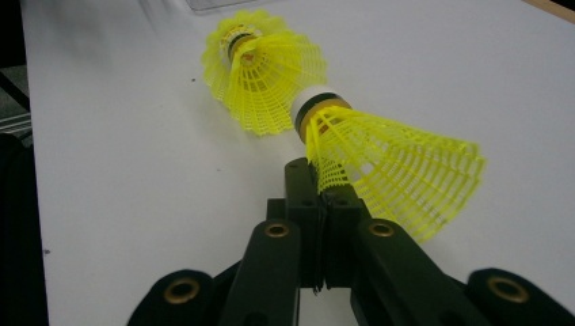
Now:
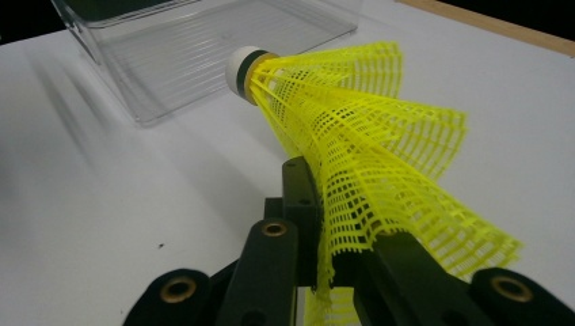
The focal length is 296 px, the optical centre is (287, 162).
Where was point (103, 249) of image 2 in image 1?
[155, 74]
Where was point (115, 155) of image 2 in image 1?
[172, 27]
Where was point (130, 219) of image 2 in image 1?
[175, 63]
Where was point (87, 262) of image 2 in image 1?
[143, 79]
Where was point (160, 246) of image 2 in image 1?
[192, 80]
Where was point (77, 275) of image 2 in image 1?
[137, 83]
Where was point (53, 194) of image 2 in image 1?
[126, 41]
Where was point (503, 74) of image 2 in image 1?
[508, 31]
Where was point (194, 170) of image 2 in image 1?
hidden
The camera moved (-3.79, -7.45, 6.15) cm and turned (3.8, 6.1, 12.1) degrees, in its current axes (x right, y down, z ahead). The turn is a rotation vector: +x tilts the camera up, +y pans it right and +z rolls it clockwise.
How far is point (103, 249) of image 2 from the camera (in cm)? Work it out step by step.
Match in image 1: (155, 74)
Lens distortion: small
Corrected for the turn = (155, 74) rotated by (-3.8, -6.1, -12.1) degrees = (103, 124)
Shift in y = 124 - 249 = -125 px
Pixels from centre = 124 - 162 = -38 px
Depth = (focal length · move down - pixels from centre · move ahead) / shift = (296 · (-7.45) - (-38) · 6.15) / (-125) = (-2205.2 - (-233.7)) / (-125) = -1971.5 / (-125) = 15.8 cm
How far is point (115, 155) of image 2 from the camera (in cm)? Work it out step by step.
Match in image 1: (172, 27)
Lens distortion: small
Corrected for the turn = (172, 27) rotated by (-3.8, -6.1, -12.1) degrees = (113, 74)
Shift in y = 74 - 155 = -81 px
Pixels from centre = 74 - 162 = -88 px
Depth = (focal length · move down - pixels from centre · move ahead) / shift = (296 · (-7.45) - (-88) · 6.15) / (-81) = (-2205.2 - (-541.2)) / (-81) = -1664 / (-81) = 20.5 cm
